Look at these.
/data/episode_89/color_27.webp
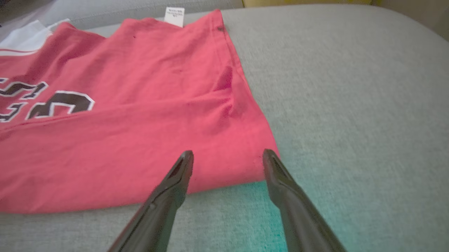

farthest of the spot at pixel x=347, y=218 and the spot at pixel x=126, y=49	The spot at pixel x=126, y=49.
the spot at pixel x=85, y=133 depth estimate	5.8 in.
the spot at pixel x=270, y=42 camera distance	8.6 in.
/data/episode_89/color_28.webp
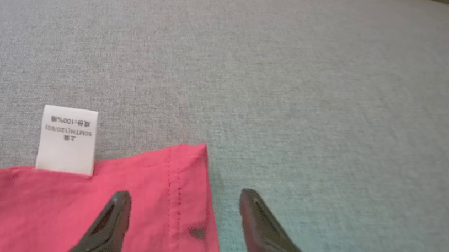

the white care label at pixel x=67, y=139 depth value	5.4 in.
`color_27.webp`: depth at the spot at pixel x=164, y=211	2.8 in.
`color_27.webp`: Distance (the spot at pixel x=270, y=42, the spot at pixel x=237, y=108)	5.0 in.
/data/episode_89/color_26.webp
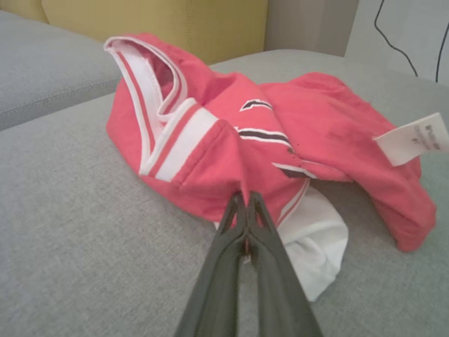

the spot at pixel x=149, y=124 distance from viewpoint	6.2 in.
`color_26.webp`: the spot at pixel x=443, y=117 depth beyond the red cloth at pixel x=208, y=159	6.7 in.
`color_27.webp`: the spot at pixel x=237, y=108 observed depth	6.0 in.
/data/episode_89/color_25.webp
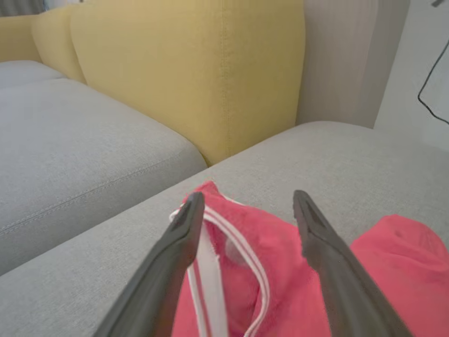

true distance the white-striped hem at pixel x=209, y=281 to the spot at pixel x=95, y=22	39.3 in.
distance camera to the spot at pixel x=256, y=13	18.0 in.
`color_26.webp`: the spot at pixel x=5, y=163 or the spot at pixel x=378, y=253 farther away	The spot at pixel x=5, y=163.
